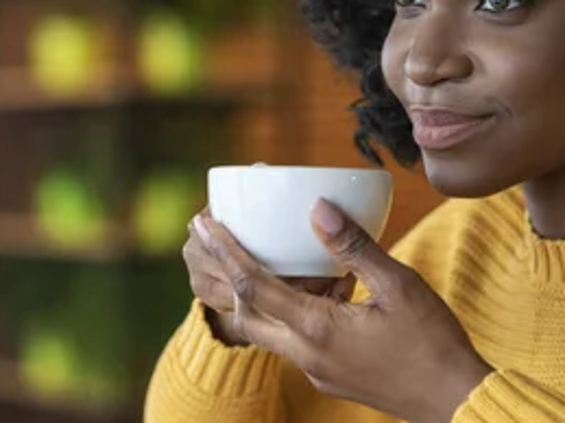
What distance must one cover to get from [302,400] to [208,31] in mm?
3497

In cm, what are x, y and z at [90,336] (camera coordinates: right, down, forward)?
(-50, 33, 553)

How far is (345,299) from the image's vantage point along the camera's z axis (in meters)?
1.40

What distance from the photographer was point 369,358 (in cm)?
130

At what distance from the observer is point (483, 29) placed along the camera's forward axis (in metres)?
1.44

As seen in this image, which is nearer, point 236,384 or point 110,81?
point 236,384

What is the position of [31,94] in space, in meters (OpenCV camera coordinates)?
(-0.69, -0.32, 5.90)

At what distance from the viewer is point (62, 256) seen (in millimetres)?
5835

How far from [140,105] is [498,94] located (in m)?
4.00

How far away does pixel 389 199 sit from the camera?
1.35m

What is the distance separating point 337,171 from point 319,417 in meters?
0.52

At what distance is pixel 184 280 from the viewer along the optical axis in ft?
17.7

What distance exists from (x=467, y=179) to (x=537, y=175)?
0.22 feet

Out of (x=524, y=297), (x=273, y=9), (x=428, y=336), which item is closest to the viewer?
(x=428, y=336)

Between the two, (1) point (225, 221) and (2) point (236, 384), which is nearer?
(1) point (225, 221)

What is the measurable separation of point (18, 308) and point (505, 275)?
174 inches

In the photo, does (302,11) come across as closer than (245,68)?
Yes

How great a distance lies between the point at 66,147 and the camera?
5.88 m

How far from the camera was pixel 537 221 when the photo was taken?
5.38 feet

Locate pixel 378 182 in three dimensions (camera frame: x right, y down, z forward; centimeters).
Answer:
(6, -2, 133)

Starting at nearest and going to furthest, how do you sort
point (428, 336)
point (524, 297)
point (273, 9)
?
point (428, 336) < point (524, 297) < point (273, 9)

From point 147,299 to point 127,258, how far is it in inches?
4.7

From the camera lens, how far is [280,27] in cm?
518
